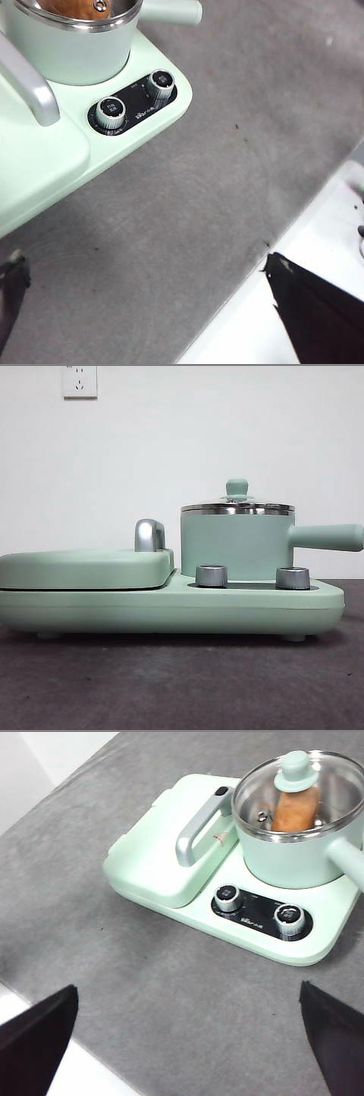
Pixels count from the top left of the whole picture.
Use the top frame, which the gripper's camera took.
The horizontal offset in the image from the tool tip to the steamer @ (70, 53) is 8.4cm to the left.
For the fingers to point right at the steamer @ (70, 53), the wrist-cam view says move up.
